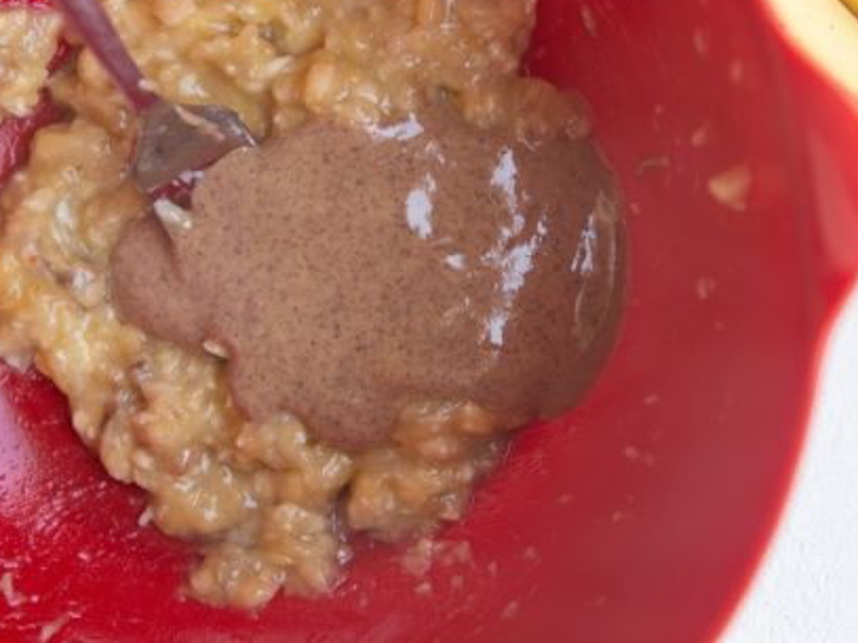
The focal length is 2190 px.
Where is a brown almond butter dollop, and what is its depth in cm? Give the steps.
Pixel: (391, 270)
Endpoints: (117, 279), (618, 266)
Apparent size = √((618 - 117)² + (279 - 266)²) = 501 px
True size ≈ 9.2 cm
Depth = focal length · true size / apparent size = 2190 · 9.2 / 501 = 40.2 cm
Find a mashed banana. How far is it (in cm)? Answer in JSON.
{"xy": [275, 68], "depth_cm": 40.9}
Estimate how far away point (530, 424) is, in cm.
41.0
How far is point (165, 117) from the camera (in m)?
0.401
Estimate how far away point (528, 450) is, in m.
0.412
